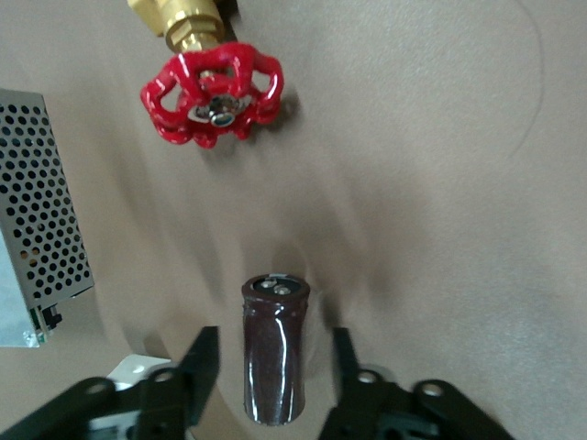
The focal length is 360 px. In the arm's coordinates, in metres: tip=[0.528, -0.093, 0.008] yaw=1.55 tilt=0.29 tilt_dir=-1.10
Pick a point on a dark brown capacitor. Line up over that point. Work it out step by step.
Dark brown capacitor: at (273, 352)
Where the gripper would land: (274, 358)
Offset right in the picture ≈ 0.005 m
Offset up in the picture ≈ 0.011 m
Picture right, in the arm's axes = (cos(yaw), sin(yaw)) = (cos(1.55), sin(1.55)) = (0.021, 1.000)
Picture up, in the arm's axes = (-sin(yaw), cos(yaw)) = (-1.000, 0.021)
Move = offset right × picture right + offset up × picture up = 0.005 × (0.021, 1.000) + 0.011 × (-1.000, 0.021) = (-0.011, 0.005) m
Target = tip + move = (0.528, -0.093) + (-0.011, 0.005) = (0.517, -0.088) m
Distance to move = √((-0.011)² + 0.005²) = 0.012 m
Lined up to begin with (within 0.02 m)? 0.012 < 0.02, so yes
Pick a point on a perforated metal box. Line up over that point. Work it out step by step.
Perforated metal box: at (41, 248)
Where the gripper would land: (274, 358)
Offset right in the picture ≈ -0.119 m
Offset up in the picture ≈ 0.049 m
Picture right, in the arm's axes = (cos(yaw), sin(yaw)) = (cos(1.55), sin(1.55)) = (0.021, 1.000)
Picture up, in the arm's axes = (-sin(yaw), cos(yaw)) = (-1.000, 0.021)
Move = offset right × picture right + offset up × picture up = -0.119 × (0.021, 1.000) + 0.049 × (-1.000, 0.021) = (-0.051, -0.118) m
Target = tip + move = (0.528, -0.093) + (-0.051, -0.118) = (0.477, -0.211) m
Distance to move = √((-0.051)² + (-0.118)²) = 0.129 m
Lined up to begin with (within 0.02 m)? 0.129 ≥ 0.02, so no
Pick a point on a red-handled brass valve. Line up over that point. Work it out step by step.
Red-handled brass valve: at (212, 96)
Where the gripper would land: (274, 358)
Offset right in the picture ≈ -0.007 m
Offset up in the picture ≈ 0.113 m
Picture right, in the arm's axes = (cos(yaw), sin(yaw)) = (cos(1.55), sin(1.55)) = (0.021, 1.000)
Picture up, in the arm's axes = (-sin(yaw), cos(yaw)) = (-1.000, 0.021)
Move = offset right × picture right + offset up × picture up = -0.007 × (0.021, 1.000) + 0.113 × (-1.000, 0.021) = (-0.113, -0.005) m
Target = tip + move = (0.528, -0.093) + (-0.113, -0.005) = (0.415, -0.098) m
Distance to move = √((-0.113)² + (-0.005)²) = 0.113 m
Lined up to begin with (within 0.02 m)? 0.113 ≥ 0.02, so no
